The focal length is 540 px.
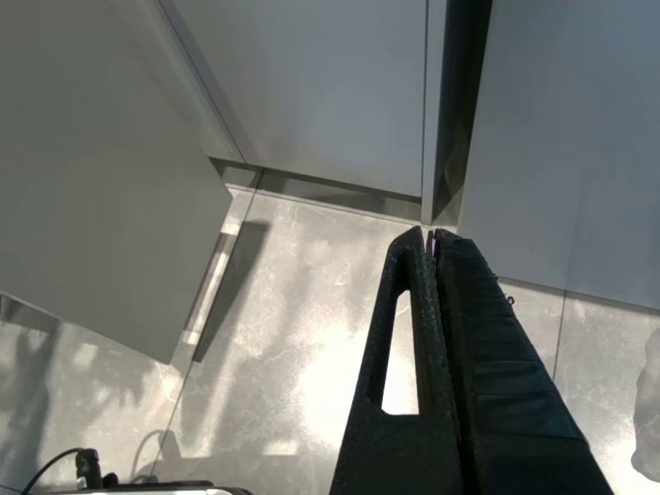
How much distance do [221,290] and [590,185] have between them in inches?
24.15

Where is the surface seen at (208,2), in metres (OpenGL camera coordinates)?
(-0.126, 0.256, -0.586)

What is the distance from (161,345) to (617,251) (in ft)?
2.153

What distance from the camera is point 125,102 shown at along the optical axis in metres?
0.639

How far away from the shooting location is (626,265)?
2.194 feet

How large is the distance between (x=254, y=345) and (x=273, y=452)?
0.551ft

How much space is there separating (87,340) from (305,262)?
0.392 m

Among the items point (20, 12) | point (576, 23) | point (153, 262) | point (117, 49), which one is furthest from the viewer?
point (153, 262)

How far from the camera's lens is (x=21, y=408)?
0.927m

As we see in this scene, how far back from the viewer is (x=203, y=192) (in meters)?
0.849

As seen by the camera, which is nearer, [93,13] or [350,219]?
[93,13]

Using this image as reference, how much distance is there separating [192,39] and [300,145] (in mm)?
216

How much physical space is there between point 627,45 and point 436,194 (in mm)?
465

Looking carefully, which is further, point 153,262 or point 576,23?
point 153,262

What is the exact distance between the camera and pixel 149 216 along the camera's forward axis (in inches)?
28.78

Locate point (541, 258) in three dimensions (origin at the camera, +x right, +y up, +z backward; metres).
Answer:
(0.301, -0.015, -0.736)

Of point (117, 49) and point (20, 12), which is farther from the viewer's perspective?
point (117, 49)

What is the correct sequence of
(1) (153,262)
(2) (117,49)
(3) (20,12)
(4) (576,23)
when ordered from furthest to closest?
(1) (153,262) > (2) (117,49) > (3) (20,12) > (4) (576,23)

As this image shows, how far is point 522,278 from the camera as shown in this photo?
82.2 centimetres

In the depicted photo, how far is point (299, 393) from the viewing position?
84.3 cm

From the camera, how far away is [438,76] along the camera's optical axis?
0.570 metres

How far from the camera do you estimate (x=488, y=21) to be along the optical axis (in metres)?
0.422

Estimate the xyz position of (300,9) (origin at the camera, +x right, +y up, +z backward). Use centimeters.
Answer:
(-2.8, 23.7, -54.9)
